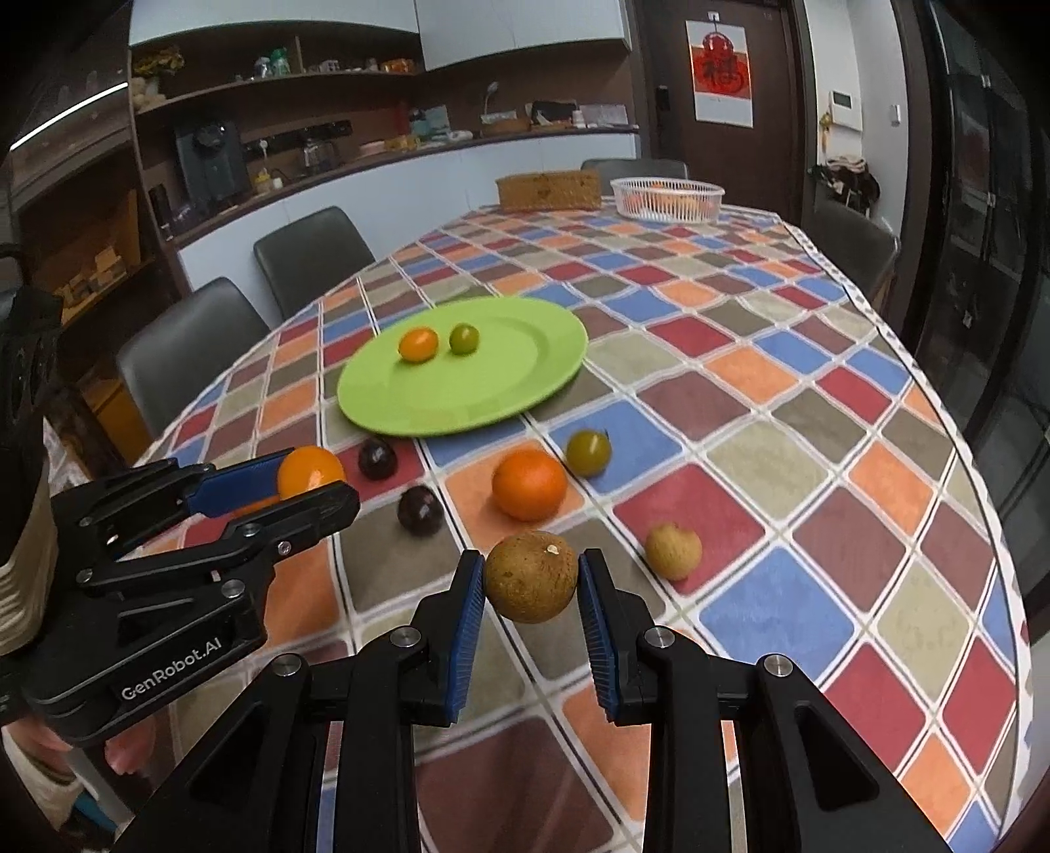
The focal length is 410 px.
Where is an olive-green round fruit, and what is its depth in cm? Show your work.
Pixel: (589, 451)
Edges: (588, 429), (588, 479)
Apparent size = 479 − 429 = 50 px
True size ≈ 2.9 cm
Distance = focal length × true size / apparent size = 410 × 2.9 / 50 = 23.8 cm
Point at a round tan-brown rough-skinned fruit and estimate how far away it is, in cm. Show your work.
Pixel: (532, 576)
Edges: (485, 569), (576, 585)
Apparent size = √((576 − 485)² + (585 − 569)²) = 92 px
True size ≈ 2.6 cm
Distance = focal length × true size / apparent size = 410 × 2.6 / 92 = 11.6 cm
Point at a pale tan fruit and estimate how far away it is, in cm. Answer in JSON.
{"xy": [673, 550], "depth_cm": 17.4}
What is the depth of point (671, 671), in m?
0.067
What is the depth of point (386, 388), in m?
0.333
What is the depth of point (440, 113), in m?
1.705
